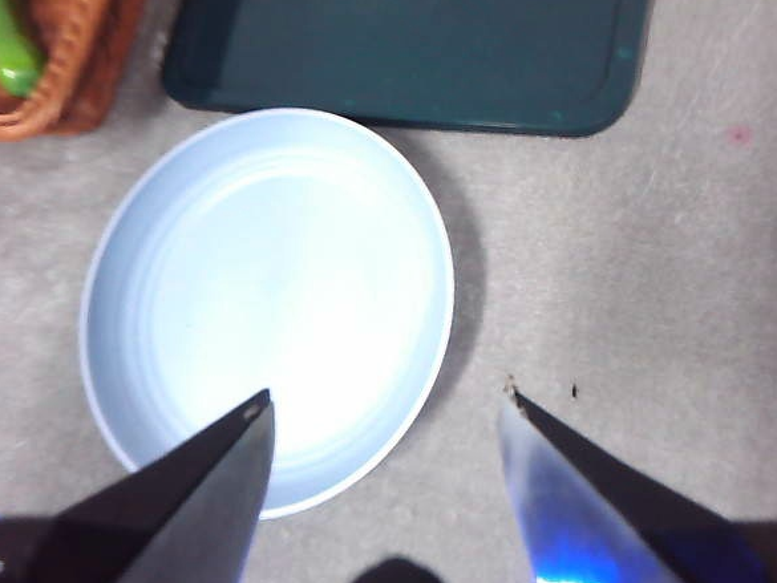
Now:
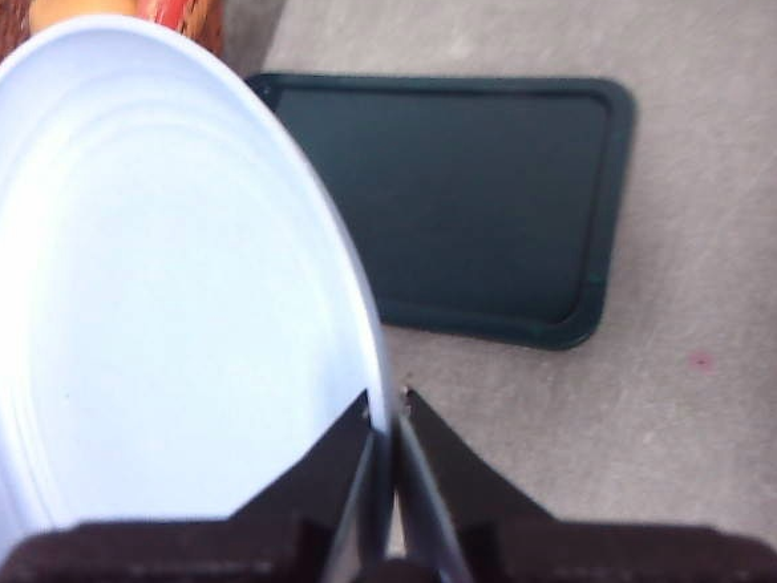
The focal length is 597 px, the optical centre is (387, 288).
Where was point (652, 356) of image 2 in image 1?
[686, 134]
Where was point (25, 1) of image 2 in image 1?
out of view
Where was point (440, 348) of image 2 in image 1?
[452, 147]
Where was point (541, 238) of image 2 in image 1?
[564, 18]
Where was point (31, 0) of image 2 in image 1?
out of view
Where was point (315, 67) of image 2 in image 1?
out of view
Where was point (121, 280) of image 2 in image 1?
out of view
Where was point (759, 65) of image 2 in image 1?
out of view
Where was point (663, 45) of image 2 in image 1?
out of view
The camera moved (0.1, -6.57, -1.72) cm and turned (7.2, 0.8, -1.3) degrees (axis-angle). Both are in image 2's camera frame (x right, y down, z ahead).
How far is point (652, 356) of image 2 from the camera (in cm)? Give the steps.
In image 1: (686, 134)
Lens distortion: small
With the camera's turn undone = (686, 134) rotated by (-7.2, -0.8, 1.3) degrees = (671, 219)
Parallax in y = 219 − 356 = -137 px
Pixels from centre = 219 − 288 = -69 px
Depth = (focal length × move down − pixels from centre × move ahead) / parallax = (597 × (-6.57) − (-69) × (-1.72)) / (-137) = (-3922.29 − 118.68) / (-137) = -4040.97 / (-137) = 29.5 cm
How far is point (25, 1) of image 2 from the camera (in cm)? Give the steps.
In image 1: out of view, so can't triangulate
Estimated depth ≈ 44.7 cm
